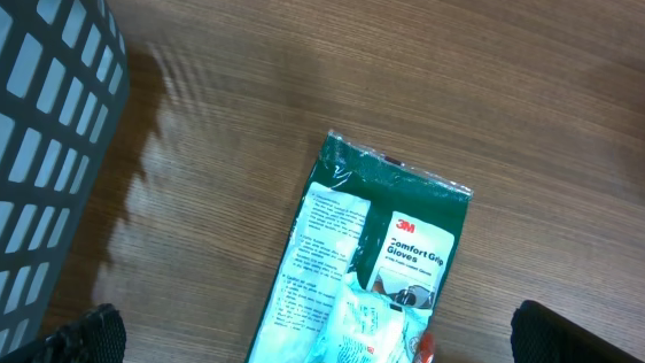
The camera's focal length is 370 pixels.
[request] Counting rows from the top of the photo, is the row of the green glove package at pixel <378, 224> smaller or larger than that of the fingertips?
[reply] Smaller
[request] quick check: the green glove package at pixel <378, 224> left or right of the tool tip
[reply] Right
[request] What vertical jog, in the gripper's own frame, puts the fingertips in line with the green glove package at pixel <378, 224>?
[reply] 8.3 cm down
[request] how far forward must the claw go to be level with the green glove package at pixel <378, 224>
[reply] Approx. 18.8 cm
